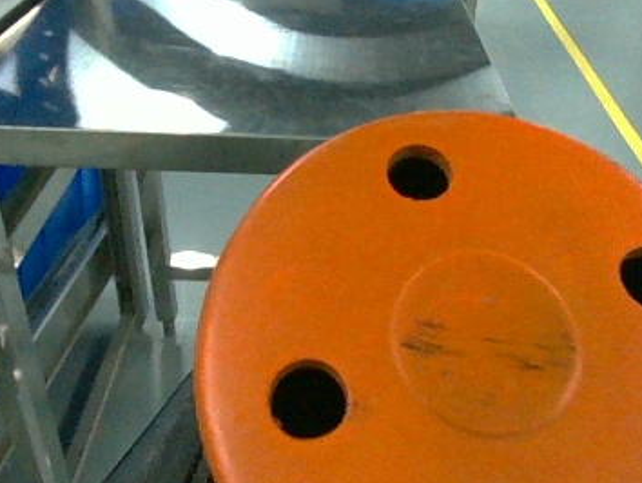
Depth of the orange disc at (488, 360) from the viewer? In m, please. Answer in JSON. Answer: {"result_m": 0.072}
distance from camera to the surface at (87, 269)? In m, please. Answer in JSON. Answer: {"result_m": 1.334}
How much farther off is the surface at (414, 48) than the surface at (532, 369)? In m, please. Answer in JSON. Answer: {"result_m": 0.748}
